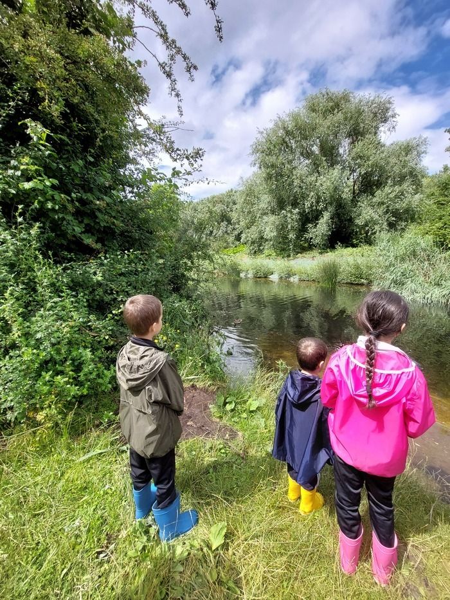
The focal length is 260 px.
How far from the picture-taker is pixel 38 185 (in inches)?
101

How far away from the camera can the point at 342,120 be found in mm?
20688

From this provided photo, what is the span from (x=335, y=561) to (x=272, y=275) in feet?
63.3

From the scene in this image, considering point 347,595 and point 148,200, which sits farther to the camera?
point 148,200

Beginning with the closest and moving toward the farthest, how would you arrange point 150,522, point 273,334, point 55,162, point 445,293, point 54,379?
point 150,522
point 54,379
point 55,162
point 273,334
point 445,293

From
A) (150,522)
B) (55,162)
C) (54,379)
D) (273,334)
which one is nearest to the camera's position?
(150,522)

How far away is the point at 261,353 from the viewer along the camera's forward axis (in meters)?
6.59

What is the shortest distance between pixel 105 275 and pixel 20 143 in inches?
75.2

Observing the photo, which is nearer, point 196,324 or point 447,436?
point 447,436

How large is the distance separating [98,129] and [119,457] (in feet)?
13.3

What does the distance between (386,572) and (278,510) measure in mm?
667

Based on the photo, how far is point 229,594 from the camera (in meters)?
1.40

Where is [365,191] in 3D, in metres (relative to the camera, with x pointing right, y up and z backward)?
(11.91, 9.16, -21.95)

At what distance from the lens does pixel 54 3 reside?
3.15 meters

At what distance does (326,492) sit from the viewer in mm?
2078

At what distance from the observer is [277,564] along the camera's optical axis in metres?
1.53

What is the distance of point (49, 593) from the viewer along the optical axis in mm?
1311

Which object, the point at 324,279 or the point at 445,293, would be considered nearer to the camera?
the point at 445,293

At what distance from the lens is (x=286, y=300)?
1254 centimetres

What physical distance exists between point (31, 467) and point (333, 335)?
748cm

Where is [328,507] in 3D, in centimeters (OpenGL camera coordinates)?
(77, -154, -192)

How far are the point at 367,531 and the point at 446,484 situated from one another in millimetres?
1450

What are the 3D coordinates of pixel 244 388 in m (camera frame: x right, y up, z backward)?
(0.27, -1.23, -3.62)
